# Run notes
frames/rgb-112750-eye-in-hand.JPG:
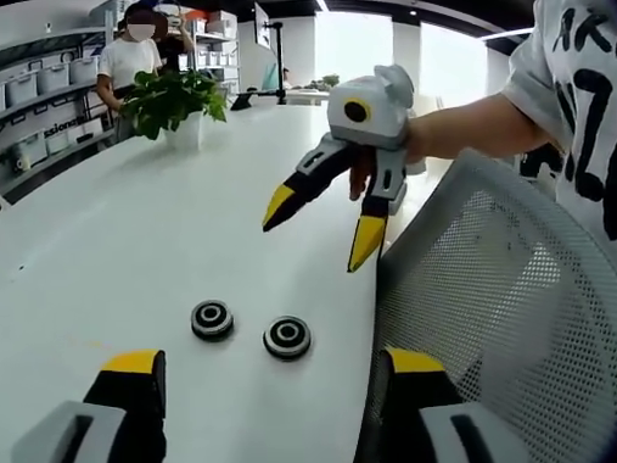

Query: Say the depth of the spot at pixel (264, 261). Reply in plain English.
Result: Maybe 13.0 in.
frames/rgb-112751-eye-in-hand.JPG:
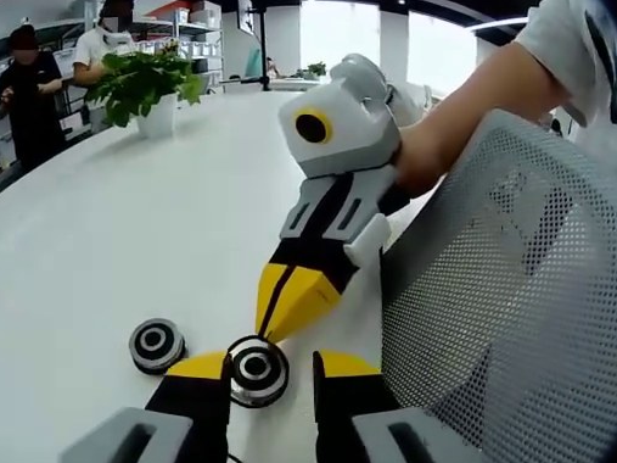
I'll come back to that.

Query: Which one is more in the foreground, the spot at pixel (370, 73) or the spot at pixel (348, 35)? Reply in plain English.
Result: the spot at pixel (370, 73)
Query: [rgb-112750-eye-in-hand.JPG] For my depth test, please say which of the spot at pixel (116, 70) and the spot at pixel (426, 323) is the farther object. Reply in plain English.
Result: The spot at pixel (116, 70) is further away.
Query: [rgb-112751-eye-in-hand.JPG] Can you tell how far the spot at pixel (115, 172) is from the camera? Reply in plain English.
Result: I'd estimate 17.2 in.
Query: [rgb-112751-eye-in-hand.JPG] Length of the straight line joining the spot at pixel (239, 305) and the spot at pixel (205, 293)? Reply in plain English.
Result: Roughly 1.4 in in a straight line.
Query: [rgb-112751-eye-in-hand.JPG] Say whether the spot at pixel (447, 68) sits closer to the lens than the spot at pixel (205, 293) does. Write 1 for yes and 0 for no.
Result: 0
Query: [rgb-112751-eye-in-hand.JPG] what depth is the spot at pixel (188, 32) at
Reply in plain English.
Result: Its depth is about 112.3 in.
